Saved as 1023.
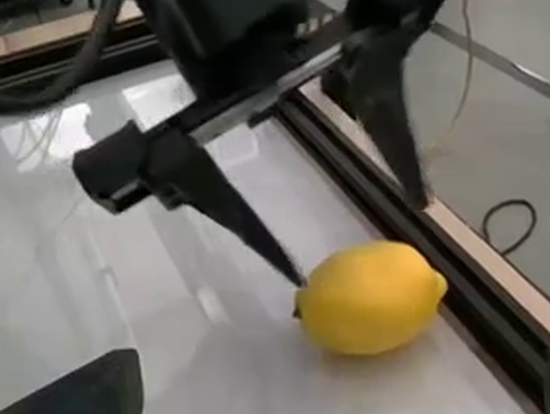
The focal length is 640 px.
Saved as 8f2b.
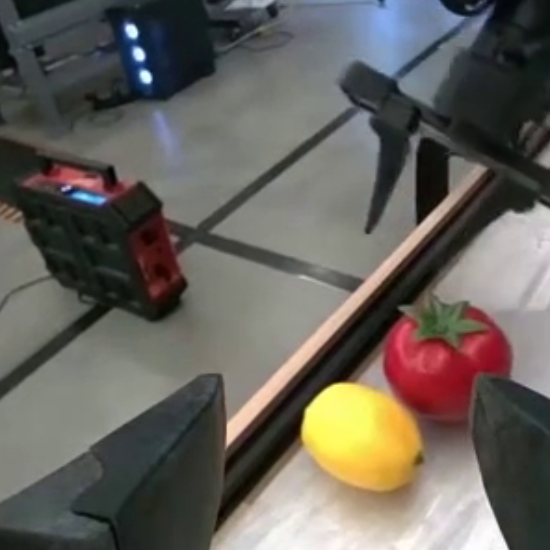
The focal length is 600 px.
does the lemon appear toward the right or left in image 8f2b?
Right.
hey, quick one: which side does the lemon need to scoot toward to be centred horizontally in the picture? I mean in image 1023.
Left.
